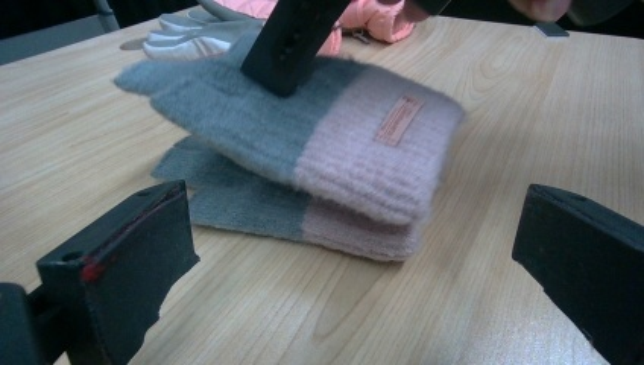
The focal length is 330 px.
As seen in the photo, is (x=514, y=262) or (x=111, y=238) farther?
(x=514, y=262)

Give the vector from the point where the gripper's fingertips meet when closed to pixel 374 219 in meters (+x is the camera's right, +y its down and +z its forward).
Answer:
(0.012, 0.008, 0.023)

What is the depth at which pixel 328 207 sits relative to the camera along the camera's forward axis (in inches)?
6.17

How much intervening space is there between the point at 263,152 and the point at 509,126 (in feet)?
0.603

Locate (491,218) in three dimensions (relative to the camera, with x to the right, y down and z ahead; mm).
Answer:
(86, 18, 167)

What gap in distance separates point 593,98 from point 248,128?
0.890ft

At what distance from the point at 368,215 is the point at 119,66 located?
1.157 ft

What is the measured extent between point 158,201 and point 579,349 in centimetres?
14.8

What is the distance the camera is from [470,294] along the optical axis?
0.136m

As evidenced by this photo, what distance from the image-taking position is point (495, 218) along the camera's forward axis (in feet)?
0.547

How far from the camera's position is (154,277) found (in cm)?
7.2

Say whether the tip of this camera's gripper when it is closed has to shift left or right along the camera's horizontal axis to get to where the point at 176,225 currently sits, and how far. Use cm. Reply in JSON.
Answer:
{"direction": "left", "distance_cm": 4.6}

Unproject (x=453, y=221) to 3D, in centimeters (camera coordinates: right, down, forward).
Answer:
(6.6, 1.9, 16.6)

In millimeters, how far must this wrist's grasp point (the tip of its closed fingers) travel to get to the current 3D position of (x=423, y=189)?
35

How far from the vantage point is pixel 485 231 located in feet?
0.526

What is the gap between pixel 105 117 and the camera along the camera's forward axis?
0.268 metres

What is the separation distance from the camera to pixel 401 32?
0.368 m

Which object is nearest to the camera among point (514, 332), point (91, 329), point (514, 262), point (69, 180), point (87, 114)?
point (91, 329)

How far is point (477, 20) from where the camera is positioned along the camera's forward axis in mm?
436

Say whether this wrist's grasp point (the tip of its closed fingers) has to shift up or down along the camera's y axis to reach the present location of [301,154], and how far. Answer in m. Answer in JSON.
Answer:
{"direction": "up", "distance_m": 0.019}

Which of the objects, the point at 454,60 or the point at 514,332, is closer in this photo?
the point at 514,332

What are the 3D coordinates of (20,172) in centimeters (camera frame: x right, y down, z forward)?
(-19.9, -0.7, 21.5)

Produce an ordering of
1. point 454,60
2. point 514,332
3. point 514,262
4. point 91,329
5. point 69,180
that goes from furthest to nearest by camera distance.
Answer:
point 454,60 > point 69,180 > point 514,262 > point 514,332 > point 91,329

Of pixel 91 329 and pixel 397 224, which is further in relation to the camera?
pixel 397 224

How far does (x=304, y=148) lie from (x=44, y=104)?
29.3 cm

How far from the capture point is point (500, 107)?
0.250 meters

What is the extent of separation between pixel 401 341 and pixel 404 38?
0.342 metres
